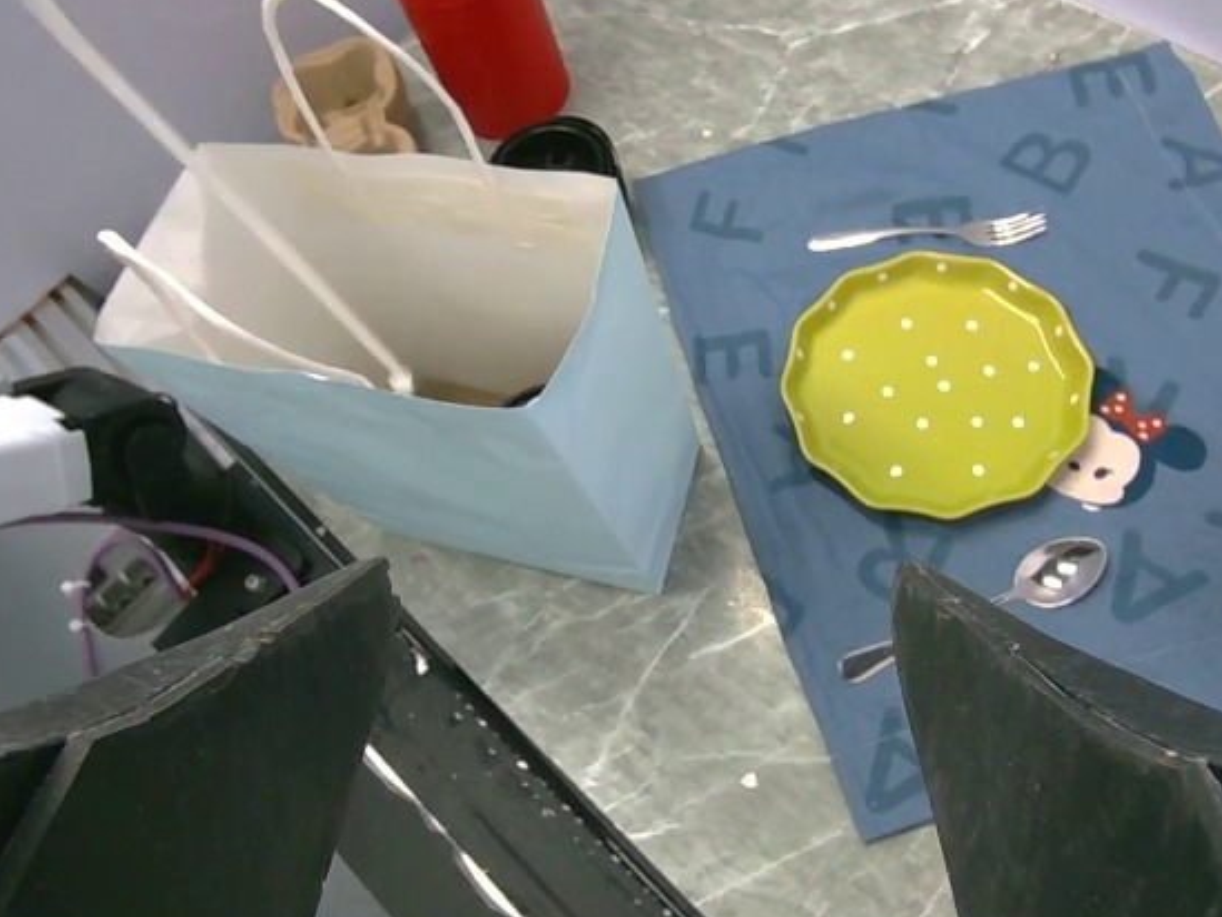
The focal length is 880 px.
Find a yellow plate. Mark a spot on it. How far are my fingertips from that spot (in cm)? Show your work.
Where the fingertips would meet: pixel (638, 584), depth ≈ 14.9 cm
Yellow plate: pixel (935, 381), depth ≈ 58.4 cm
Forward = object depth - fingertip depth = 58.4 - 14.9 = 43.5 cm
Right of the fingertips ≈ 18.3 cm
Down from the fingertips ≈ -8.1 cm
Straight-line distance = sqrt(forward^2 + right^2 + down^2) = sqrt(43.5^2 + 18.3^2 + (-8.1)^2) = 47.9 cm
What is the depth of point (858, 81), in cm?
71.1
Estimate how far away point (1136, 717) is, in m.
0.082
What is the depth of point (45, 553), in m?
0.656
